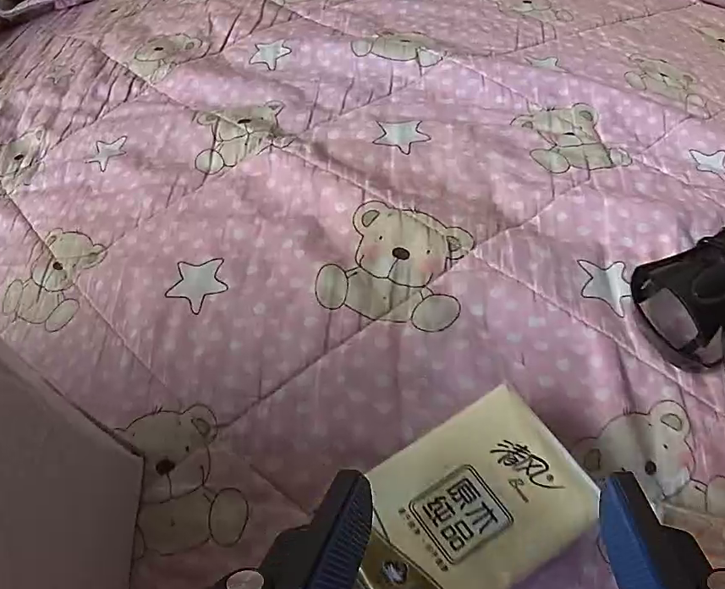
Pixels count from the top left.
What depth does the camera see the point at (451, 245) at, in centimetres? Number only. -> 22.1
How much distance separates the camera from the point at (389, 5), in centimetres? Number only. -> 35.0
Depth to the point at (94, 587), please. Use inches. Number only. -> 5.2
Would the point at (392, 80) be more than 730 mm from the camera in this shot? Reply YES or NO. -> NO
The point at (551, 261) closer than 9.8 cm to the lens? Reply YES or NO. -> NO
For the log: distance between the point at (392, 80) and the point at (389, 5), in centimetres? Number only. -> 10.7
